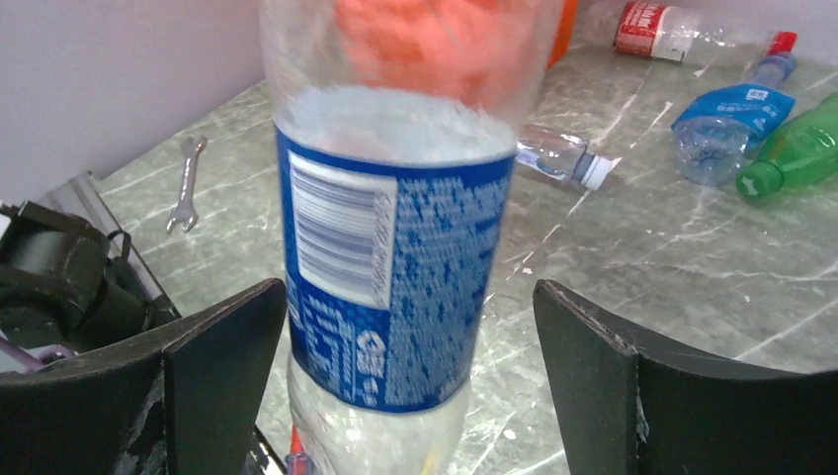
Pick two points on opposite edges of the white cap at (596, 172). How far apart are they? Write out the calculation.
Physical size ≈ 3.1 cm
Edges: (588, 188), (604, 159)
Apparent size = √((604 - 588)² + (188 - 159)²) = 33 px
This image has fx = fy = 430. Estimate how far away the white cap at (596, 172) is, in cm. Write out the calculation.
Depth = focal length · physical size / apparent size = 430 · 3.1 / 33 = 40.4 cm
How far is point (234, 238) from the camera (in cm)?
47.1
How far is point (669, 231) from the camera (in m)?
0.397
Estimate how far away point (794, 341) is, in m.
0.324
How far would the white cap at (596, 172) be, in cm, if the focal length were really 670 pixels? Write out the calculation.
Depth = focal length · physical size / apparent size = 670 · 3.1 / 33 = 62.9 cm
